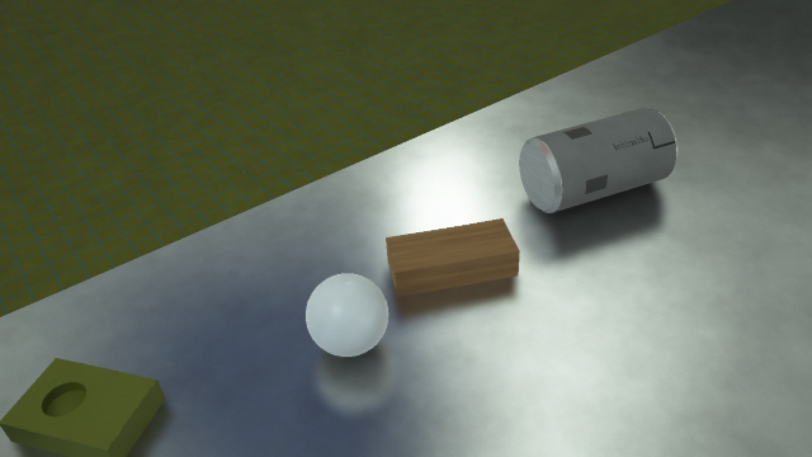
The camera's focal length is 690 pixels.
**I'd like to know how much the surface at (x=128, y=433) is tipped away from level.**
89°

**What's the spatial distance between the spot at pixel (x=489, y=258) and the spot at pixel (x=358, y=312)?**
12 cm

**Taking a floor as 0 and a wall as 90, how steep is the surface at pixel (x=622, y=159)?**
61°

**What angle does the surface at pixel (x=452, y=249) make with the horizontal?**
0°

